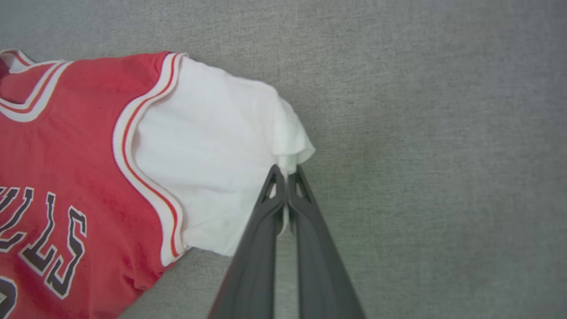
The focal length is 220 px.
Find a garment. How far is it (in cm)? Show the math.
Pixel: (101, 217)
Opposite edges: (156, 53), (156, 279)
Size in pixels = 279 - 53 = 226 px
Actual size ≈ 16.3 cm
Depth = focal length · actual size / size in pixels = 220 · 16.3 / 226 = 15.9 cm
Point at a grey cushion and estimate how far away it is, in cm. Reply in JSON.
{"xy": [420, 82], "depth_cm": 13.3}
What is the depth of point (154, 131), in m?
0.14
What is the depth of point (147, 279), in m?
0.15
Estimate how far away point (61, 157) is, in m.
0.17
